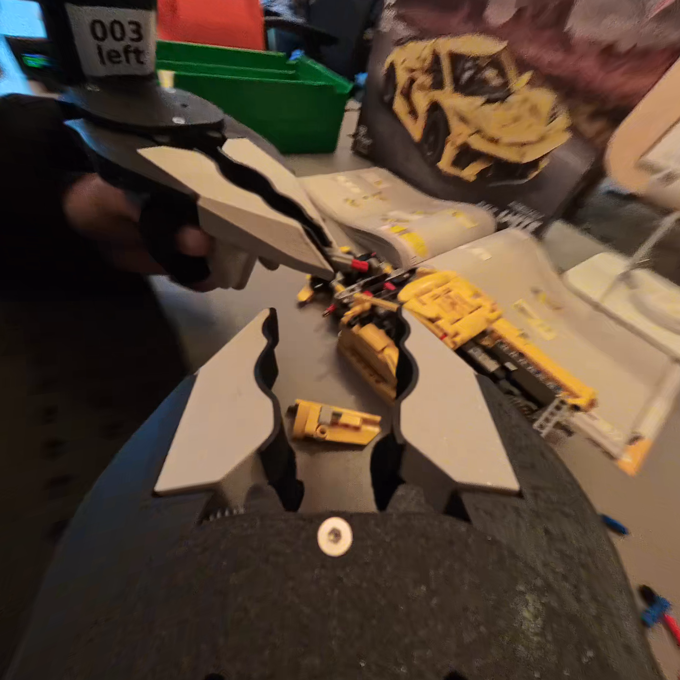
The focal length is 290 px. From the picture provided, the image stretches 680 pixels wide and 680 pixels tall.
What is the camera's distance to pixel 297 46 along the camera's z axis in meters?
2.542

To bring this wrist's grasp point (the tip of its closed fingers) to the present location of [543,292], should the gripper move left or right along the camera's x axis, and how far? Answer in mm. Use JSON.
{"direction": "right", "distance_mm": 247}

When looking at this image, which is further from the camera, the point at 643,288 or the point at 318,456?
the point at 643,288

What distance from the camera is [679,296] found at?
391mm

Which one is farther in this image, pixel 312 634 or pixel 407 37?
pixel 407 37

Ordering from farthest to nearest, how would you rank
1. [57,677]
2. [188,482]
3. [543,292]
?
[543,292] → [188,482] → [57,677]

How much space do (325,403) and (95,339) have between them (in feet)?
0.548

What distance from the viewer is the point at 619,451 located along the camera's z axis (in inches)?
9.09

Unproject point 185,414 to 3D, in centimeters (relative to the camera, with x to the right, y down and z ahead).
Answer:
(-4.2, 2.0, 7.8)

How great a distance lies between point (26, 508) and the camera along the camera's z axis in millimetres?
132

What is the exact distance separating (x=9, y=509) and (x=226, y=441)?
14.7cm

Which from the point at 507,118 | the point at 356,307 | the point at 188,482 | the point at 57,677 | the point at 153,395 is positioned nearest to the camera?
the point at 57,677

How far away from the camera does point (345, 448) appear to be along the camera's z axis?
0.201 metres

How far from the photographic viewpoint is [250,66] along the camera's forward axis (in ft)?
1.803

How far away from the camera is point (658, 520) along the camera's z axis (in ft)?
0.664

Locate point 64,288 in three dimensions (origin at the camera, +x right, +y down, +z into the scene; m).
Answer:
(-0.212, -0.040, 0.219)

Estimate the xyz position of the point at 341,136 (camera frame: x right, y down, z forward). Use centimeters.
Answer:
(0.4, -44.2, 61.9)

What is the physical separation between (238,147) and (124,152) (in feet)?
0.185

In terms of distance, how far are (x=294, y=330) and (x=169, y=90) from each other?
0.581 ft

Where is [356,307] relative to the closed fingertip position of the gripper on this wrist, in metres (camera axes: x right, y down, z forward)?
(0.014, -0.011, 0.077)

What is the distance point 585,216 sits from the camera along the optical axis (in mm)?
2376

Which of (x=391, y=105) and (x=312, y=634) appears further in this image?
(x=391, y=105)

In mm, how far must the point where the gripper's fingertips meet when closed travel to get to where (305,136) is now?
498

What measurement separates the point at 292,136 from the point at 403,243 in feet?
1.094

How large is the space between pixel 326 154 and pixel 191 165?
497mm

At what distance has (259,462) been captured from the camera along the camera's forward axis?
0.068 m

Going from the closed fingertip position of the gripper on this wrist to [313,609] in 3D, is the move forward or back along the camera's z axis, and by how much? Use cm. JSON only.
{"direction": "back", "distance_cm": 11.1}
